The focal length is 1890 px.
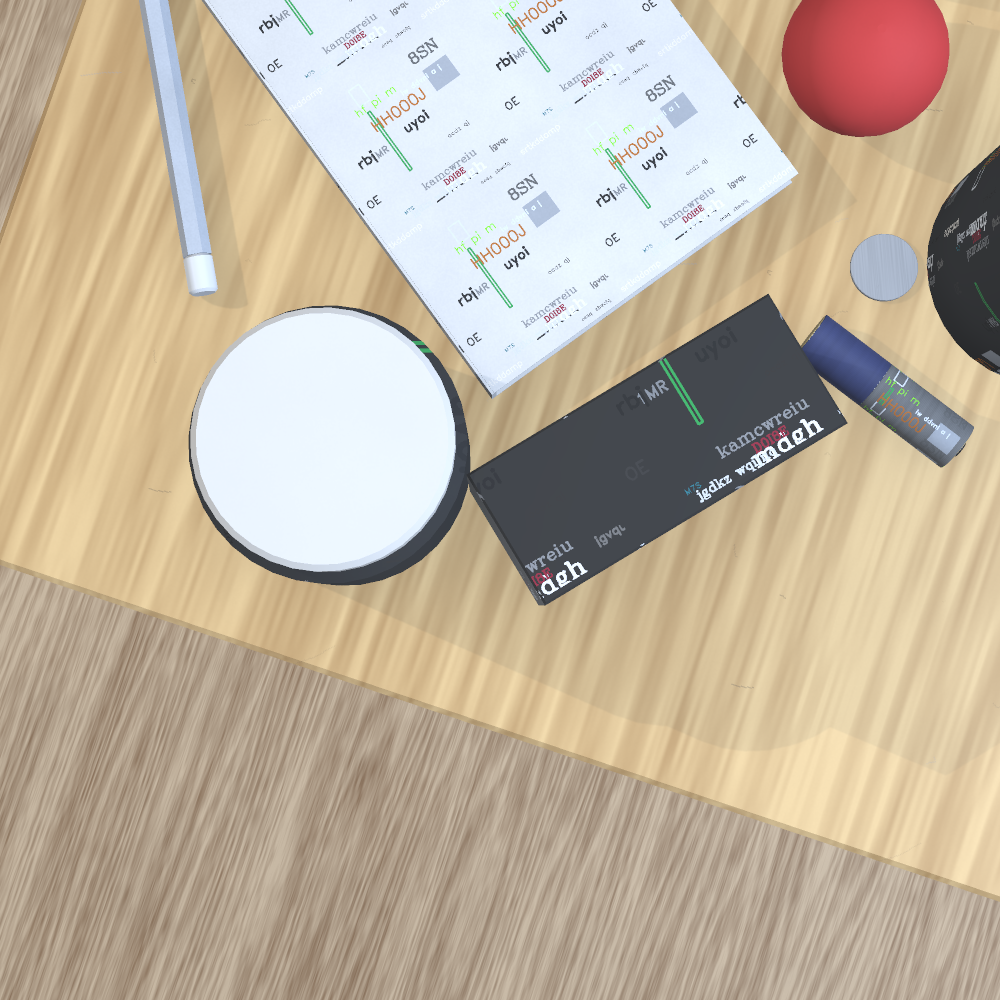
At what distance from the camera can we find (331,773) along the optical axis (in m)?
1.299

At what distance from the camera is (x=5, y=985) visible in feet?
4.236

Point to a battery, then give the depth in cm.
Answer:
(886,392), 65.5 cm

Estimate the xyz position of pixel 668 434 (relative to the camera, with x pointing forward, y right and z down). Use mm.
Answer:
(580, 52, -20)

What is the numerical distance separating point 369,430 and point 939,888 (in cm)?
84.8

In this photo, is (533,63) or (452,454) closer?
(452,454)

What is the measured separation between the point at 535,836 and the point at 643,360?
2.245ft

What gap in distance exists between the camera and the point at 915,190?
67.7 centimetres

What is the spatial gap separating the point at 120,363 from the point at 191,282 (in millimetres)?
39

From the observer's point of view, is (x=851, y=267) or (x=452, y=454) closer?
(x=452, y=454)

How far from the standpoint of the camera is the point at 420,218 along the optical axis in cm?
66.1

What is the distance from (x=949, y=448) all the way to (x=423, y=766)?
2.320ft

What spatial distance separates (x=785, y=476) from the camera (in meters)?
0.671

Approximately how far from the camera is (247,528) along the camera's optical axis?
1.878 ft

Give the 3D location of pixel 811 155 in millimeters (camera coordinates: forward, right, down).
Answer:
(678, 112, -123)

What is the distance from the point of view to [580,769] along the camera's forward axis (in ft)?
4.264

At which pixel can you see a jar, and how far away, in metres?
(330,446), 0.574 metres

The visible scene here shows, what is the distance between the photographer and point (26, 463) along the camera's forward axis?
0.671 m

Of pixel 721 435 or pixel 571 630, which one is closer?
pixel 721 435
